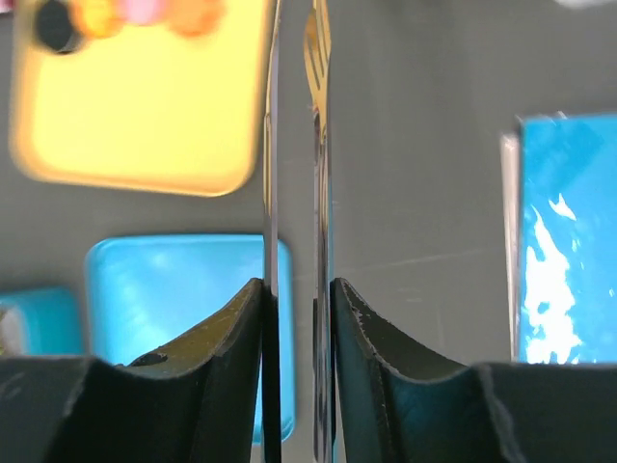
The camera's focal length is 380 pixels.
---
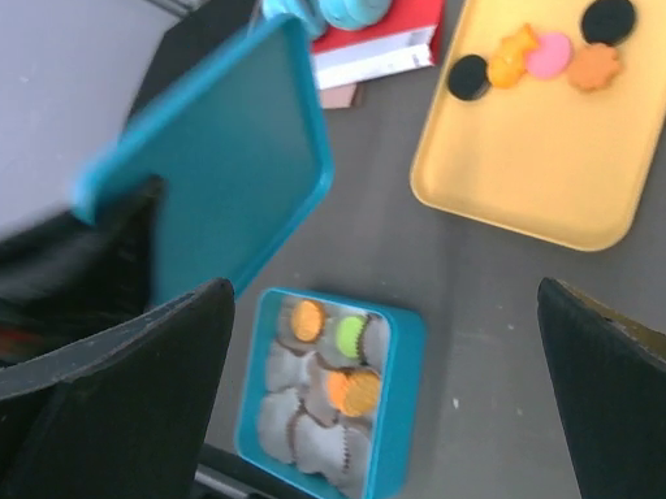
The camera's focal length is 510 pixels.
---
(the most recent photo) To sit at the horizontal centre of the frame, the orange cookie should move left.
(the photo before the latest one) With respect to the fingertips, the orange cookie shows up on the left side of the frame.
